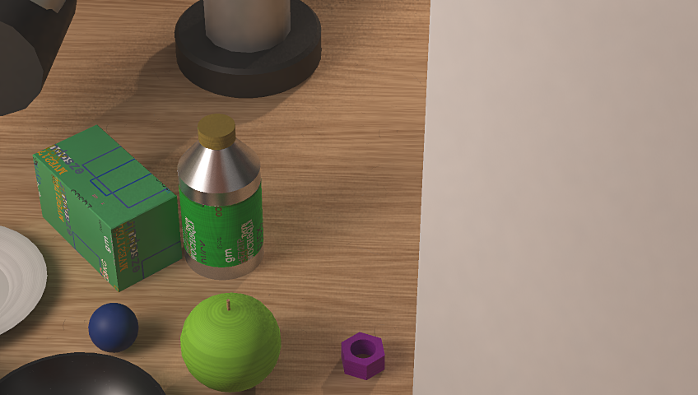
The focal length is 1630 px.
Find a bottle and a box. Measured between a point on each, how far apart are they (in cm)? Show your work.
Bottle: pixel (221, 202), depth ~ 130.9 cm
Box: pixel (109, 207), depth ~ 132.6 cm
Offset across the image ~ 9.3 cm
Depth offset = 132.6 - 130.9 = 1.7 cm
Total distance = sqrt(offset across the image**2 + depth offset**2) = sqrt(9.3**2 + 1.7**2) = 9.5 cm
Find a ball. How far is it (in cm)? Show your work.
Position in the image: (113, 327)
Edge pixels: (96, 310), (131, 345)
Size in pixels = sqrt((131 - 96)**2 + (345 - 310)**2) = 49 px
True size ~ 3.9 cm
Distance from the camera = focal length * true size / size in pixels = 1630 * 3.9 / 49 = 129.7 cm
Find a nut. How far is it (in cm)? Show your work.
Position in the image: (363, 364)
Edge pixels: (363, 333), (363, 378)
Size in pixels = 378 - 333 = 45 px
True size ~ 3.7 cm
Distance from the camera = focal length * true size / size in pixels = 1630 * 3.7 / 45 = 134.0 cm
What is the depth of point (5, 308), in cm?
133.2
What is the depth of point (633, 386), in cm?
78.6
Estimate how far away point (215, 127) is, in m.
1.298
